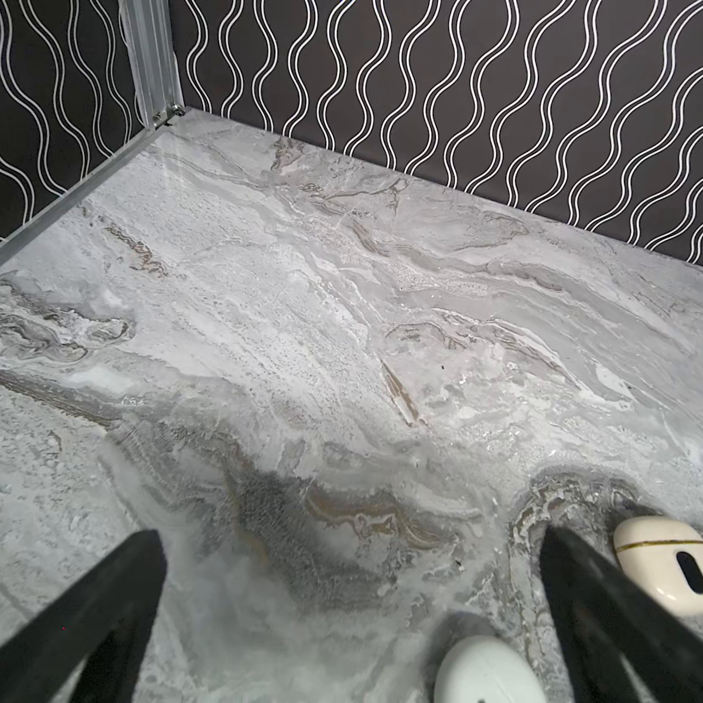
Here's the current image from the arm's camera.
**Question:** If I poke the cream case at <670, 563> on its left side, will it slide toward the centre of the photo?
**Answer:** no

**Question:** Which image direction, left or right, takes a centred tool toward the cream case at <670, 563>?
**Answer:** right

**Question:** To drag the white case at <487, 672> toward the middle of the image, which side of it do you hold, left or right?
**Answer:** left

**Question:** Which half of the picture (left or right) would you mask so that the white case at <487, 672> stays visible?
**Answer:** left

